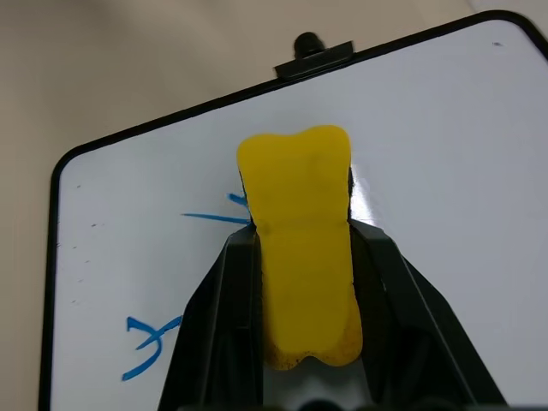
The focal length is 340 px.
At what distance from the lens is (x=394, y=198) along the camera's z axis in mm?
116

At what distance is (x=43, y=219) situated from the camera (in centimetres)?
14.4

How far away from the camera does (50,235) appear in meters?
0.138

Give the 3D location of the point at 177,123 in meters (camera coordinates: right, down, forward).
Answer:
(-0.039, -0.035, 0.144)

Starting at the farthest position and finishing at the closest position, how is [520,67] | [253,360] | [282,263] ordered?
[520,67]
[282,263]
[253,360]

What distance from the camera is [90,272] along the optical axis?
0.423 feet

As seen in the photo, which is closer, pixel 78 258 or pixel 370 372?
pixel 370 372

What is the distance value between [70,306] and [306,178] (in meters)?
0.101

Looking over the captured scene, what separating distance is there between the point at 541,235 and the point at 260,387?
0.097m

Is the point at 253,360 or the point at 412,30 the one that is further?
the point at 412,30

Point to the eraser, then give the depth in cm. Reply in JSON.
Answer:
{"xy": [304, 231], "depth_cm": 9.0}

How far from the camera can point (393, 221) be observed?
4.49 inches

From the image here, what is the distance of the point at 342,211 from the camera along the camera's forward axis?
0.092m

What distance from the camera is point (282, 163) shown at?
0.098m

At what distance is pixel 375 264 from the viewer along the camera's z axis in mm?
75

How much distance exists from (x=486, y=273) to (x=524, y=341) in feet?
0.067

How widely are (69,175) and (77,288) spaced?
0.050m

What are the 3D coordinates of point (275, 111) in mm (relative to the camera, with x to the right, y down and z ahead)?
(2, -38, 138)
